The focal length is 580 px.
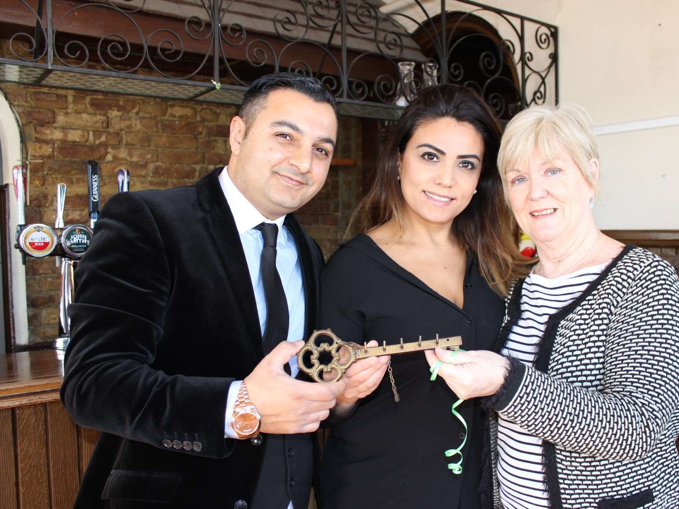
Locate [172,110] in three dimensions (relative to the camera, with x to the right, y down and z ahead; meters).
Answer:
(-1.31, -1.13, 4.58)

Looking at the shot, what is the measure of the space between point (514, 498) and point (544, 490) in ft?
0.40

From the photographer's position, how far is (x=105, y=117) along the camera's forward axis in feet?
14.0

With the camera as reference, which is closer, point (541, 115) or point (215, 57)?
point (541, 115)

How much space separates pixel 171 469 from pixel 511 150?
49.7 inches

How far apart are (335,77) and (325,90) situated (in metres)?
3.02

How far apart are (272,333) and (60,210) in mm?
1606

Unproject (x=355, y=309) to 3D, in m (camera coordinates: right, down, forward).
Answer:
(0.05, 0.17, 1.80)

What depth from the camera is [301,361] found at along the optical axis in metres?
1.37

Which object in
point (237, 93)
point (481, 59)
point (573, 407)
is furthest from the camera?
point (481, 59)

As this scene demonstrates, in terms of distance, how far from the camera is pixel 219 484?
1.46 metres

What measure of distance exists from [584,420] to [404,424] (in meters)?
0.61

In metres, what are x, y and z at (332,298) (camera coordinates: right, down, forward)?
(-0.02, 0.14, 1.83)

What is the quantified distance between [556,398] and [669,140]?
2638 millimetres

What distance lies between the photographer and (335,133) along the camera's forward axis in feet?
5.99

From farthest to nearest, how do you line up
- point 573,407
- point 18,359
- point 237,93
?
point 237,93 > point 18,359 > point 573,407

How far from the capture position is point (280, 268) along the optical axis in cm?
179

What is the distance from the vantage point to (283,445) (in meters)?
1.62

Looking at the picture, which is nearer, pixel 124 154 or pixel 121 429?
pixel 121 429

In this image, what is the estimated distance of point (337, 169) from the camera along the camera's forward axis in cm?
573

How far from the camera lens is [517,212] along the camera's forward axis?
1.69m

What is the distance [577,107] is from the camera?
1.64m

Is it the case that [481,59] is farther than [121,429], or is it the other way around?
[481,59]
